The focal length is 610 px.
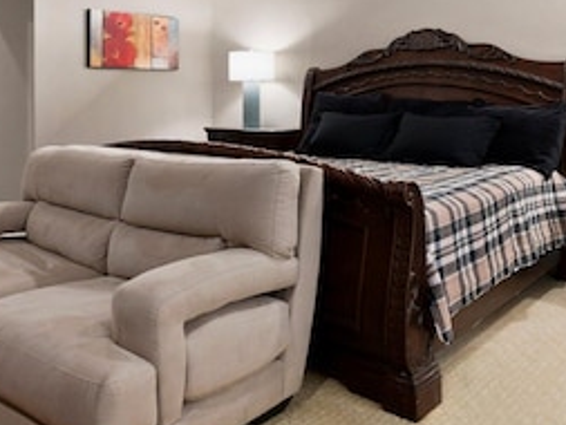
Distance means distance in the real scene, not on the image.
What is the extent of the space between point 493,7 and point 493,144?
3.55 feet

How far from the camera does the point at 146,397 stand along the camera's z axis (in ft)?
5.74

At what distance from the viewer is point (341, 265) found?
248 cm

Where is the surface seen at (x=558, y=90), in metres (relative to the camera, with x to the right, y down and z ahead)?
(1.76, -0.81, 3.97)

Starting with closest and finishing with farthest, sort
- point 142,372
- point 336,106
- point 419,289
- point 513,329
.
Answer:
1. point 142,372
2. point 419,289
3. point 513,329
4. point 336,106

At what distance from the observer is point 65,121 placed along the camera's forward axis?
197 inches

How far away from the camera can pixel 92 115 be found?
5207mm

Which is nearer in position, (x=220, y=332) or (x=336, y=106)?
(x=220, y=332)

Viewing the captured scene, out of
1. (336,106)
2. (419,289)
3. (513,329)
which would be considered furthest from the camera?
(336,106)

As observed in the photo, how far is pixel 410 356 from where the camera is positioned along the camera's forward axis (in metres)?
2.37

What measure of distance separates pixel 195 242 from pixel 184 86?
3.89 meters

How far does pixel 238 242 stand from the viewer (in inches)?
88.2

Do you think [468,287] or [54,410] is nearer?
[54,410]

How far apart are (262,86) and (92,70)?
5.02 feet

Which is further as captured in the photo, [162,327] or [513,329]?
[513,329]

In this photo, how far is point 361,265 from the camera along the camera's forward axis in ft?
7.92

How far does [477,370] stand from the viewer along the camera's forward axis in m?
2.78

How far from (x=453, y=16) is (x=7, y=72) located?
3666 millimetres

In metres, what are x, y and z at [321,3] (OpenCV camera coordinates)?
(0.32, -1.82, 5.10)

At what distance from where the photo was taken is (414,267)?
2.29 meters

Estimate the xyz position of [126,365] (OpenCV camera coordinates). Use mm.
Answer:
(-426, 396, 1727)

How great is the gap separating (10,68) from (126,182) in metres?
3.04

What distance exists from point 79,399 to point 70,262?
1.11 metres
